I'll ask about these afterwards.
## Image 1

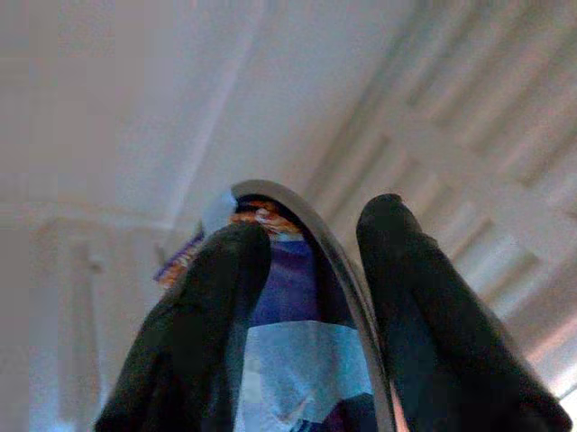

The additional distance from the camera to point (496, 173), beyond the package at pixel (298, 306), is 0.133 m.
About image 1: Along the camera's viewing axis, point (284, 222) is 0.118 m out.
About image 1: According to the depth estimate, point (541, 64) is 0.223 m from the camera.
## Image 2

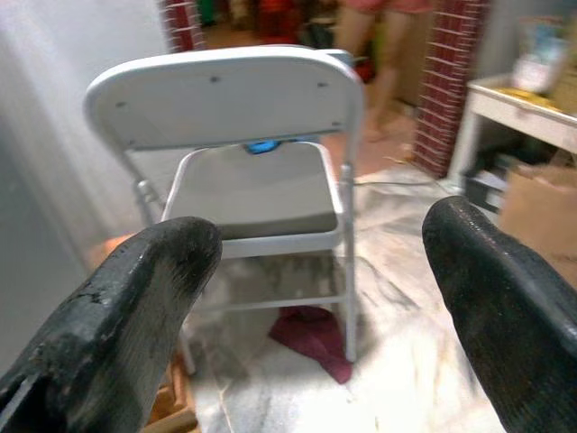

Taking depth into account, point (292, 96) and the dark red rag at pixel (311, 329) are 0.644 m apart.
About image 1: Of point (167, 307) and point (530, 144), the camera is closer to point (167, 307).
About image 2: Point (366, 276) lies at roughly 1.126 m from the camera.
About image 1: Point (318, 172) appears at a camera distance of 0.338 m.
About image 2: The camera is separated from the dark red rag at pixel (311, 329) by 0.971 m.
